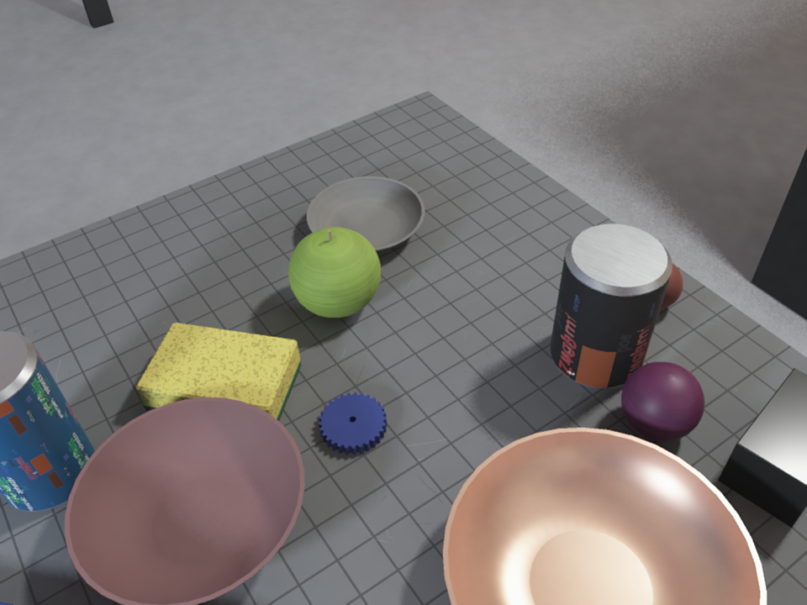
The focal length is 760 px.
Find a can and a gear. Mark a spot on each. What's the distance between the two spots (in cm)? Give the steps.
Can: pixel (608, 303), depth ≈ 51.8 cm
Gear: pixel (353, 423), depth ≈ 56.1 cm
Gap across the image ≈ 19.8 cm
Depth gap = 56.1 - 51.8 = 4.3 cm
Straight-line distance = √(gap across the image² + depth gap²) = √(19.8² + 4.3²) = 20.3 cm
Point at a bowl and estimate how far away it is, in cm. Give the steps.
Pixel: (184, 502)
Edge pixels: (68, 501), (302, 501)
Span in the image = 302 - 68 = 234 px
Physical span ≈ 15.2 cm
Distance from the camera = focal length × physical span / span in the image = 760 × 15.2 / 234 = 49.4 cm
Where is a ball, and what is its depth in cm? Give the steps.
Pixel: (662, 401)
Edge pixels: (621, 401), (704, 401)
Span in the image = 704 - 621 = 83 px
Physical span ≈ 5.5 cm
Distance from the camera = focal length × physical span / span in the image = 760 × 5.5 / 83 = 50.4 cm
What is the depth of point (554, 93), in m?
2.310
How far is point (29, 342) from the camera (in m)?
0.479
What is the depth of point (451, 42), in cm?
255.9
